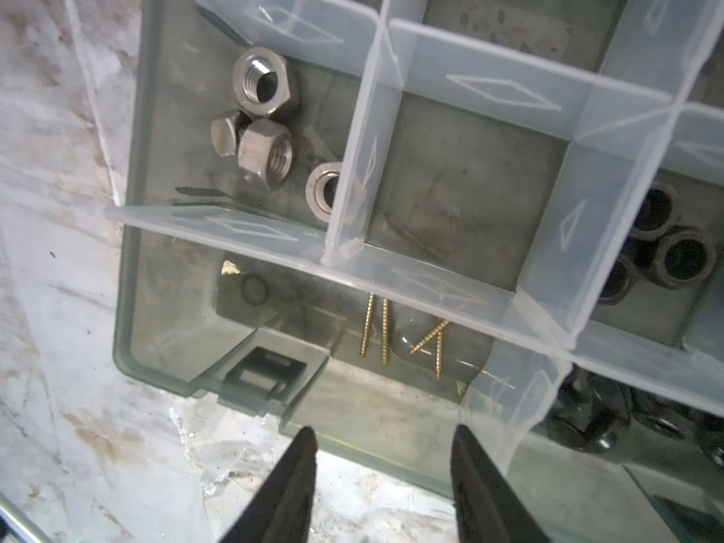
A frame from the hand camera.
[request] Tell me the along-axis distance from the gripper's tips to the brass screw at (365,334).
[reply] 6.1cm
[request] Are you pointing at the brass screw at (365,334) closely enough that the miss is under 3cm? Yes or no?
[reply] Yes
